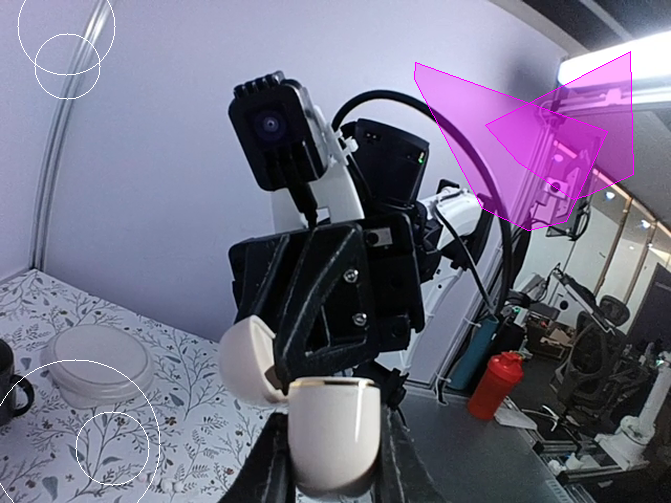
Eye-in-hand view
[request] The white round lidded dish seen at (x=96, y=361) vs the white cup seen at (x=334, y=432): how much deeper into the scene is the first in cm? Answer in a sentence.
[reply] That's about 37.6 cm.
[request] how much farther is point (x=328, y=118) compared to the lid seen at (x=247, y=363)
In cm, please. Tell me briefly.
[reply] Around 58.3 cm deeper.
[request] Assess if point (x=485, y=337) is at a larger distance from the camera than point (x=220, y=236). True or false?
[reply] true
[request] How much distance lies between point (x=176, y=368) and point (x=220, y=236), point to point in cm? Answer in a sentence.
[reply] My estimate is 27.3 cm.
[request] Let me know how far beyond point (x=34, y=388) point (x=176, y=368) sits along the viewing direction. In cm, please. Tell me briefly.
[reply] Close to 21.1 cm.
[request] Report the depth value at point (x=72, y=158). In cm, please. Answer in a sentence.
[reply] That's 62.6 cm.
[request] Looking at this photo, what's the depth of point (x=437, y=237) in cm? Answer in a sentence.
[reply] It's roughly 32.1 cm from the lens.
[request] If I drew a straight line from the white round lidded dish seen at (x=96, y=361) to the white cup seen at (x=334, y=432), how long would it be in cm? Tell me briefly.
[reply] Estimated: 53.7 cm.
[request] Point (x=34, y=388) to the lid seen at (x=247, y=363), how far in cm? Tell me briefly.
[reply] Roughly 51.3 cm in a straight line.
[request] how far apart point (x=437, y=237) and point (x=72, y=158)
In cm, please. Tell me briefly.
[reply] Best guess: 75.5 cm.
